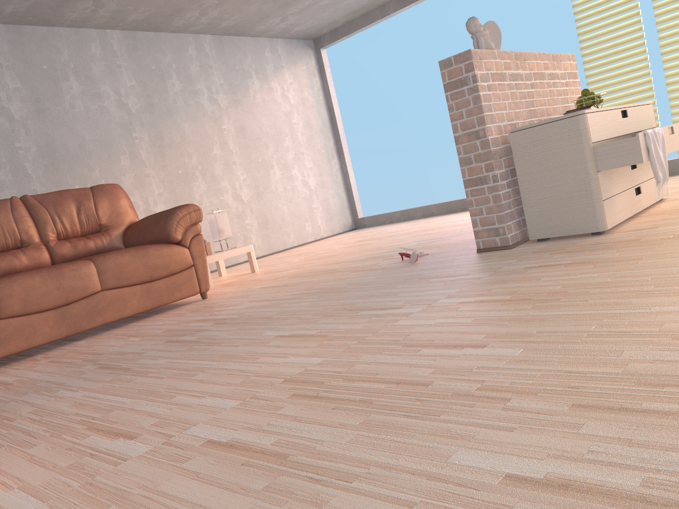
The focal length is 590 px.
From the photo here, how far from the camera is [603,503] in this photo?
782 millimetres

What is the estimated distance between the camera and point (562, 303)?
181 centimetres

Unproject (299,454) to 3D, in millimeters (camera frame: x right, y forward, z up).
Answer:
(-79, 1156, -393)

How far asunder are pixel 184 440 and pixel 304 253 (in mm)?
4464

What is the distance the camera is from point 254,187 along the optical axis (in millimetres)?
6570

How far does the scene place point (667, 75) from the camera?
4.99 meters

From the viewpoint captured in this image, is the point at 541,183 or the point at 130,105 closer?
the point at 541,183

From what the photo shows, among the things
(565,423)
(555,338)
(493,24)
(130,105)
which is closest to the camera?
(565,423)

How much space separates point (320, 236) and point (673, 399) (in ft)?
20.6

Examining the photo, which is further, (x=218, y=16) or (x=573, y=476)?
(x=218, y=16)

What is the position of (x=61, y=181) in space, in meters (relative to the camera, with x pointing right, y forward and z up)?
(-2.40, 5.06, 0.63)

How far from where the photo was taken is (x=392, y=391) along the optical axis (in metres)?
1.39

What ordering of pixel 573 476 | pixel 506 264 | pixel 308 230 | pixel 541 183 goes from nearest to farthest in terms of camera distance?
pixel 573 476, pixel 506 264, pixel 541 183, pixel 308 230

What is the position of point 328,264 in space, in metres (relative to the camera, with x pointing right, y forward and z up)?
(-0.08, 4.39, -0.07)

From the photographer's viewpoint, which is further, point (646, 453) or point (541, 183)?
point (541, 183)

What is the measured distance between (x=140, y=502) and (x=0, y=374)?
2192mm

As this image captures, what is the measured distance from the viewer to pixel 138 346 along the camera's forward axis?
2769mm

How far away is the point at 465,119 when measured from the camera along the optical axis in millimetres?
3116

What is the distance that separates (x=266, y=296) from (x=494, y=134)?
1.56m

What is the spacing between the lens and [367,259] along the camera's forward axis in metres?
4.13

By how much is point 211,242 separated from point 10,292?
9.97ft

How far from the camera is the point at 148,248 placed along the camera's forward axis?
371cm

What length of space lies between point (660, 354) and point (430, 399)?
0.49 metres
